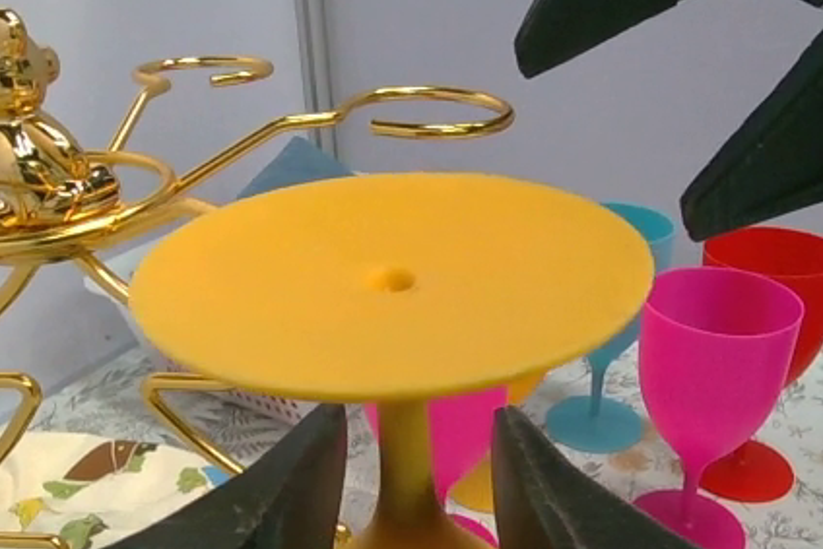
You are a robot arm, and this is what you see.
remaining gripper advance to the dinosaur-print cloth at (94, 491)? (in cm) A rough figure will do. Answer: 15 centimetres.
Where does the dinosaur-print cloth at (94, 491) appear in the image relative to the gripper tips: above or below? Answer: Below.
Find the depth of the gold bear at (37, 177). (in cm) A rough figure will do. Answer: 17 centimetres.
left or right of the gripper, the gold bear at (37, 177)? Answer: Left.
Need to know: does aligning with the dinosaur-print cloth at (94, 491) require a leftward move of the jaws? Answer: Yes.
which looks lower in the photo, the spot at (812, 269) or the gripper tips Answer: The gripper tips.
